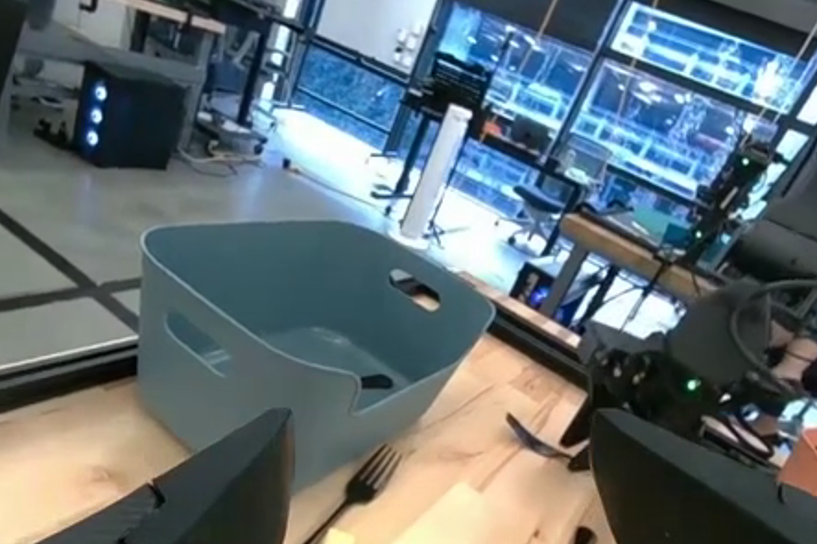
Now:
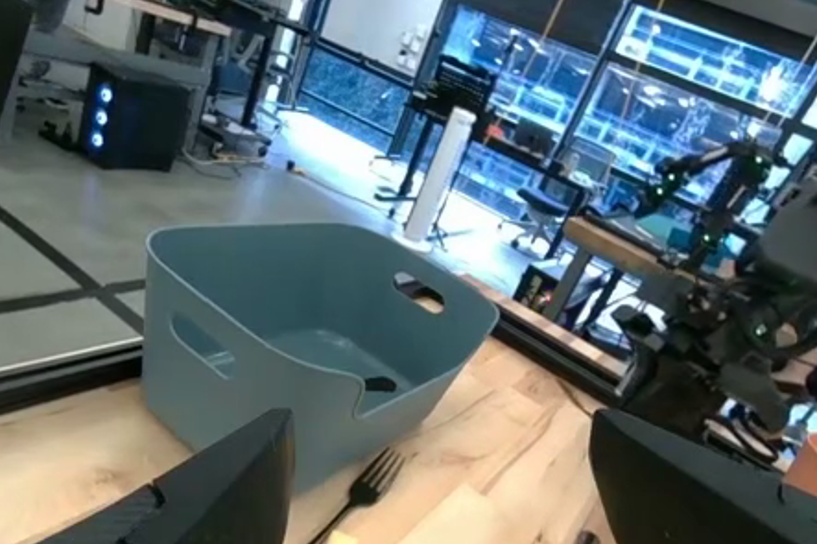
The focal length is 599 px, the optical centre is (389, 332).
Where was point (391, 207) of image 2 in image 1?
[388, 205]
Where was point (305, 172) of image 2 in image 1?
[301, 170]
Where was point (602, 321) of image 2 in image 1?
[598, 318]
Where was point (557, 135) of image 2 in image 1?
[554, 132]
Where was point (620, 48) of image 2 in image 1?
[616, 45]
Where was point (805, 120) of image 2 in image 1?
[800, 116]
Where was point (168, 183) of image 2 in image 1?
[165, 181]
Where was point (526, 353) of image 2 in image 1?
[522, 349]
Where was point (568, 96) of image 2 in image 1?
[564, 93]
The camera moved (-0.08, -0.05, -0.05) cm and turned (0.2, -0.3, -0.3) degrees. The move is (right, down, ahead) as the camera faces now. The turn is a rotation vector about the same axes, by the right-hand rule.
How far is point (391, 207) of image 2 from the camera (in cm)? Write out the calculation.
Match in image 1: (388, 205)
Lens distortion: small
With the camera's turn undone = (388, 205) rotated by (-0.2, 0.3, 0.3) degrees = (392, 207)
Parallax in x = 392 - 391 = 1 px, too small to triangulate
Depth by eye: about 415.5 cm
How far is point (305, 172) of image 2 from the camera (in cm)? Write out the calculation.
Match in image 1: (301, 170)
Lens distortion: small
With the camera's turn undone = (301, 170) rotated by (-0.2, 0.3, 0.3) degrees = (305, 172)
Parallax in x = 305 - 305 = 0 px, too small to triangulate
Depth by eye: about 404.3 cm
